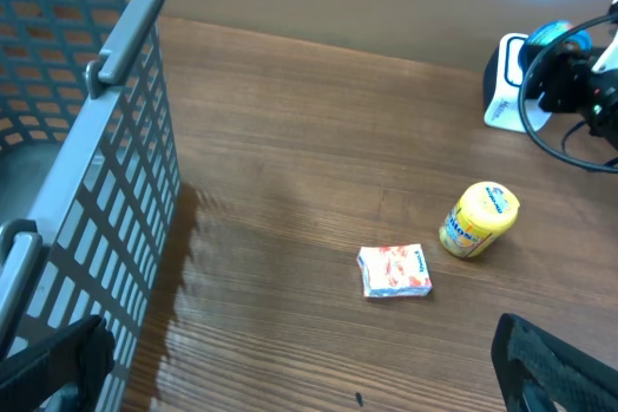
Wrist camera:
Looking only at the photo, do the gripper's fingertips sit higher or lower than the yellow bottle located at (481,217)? Lower.
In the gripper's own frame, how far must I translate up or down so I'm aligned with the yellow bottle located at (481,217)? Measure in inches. 4.7in down.
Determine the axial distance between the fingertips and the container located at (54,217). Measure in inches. 2.8in.
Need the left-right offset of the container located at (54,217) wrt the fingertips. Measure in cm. 10.6cm left.
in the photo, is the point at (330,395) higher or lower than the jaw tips Lower.
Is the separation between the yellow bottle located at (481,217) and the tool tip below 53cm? Yes.
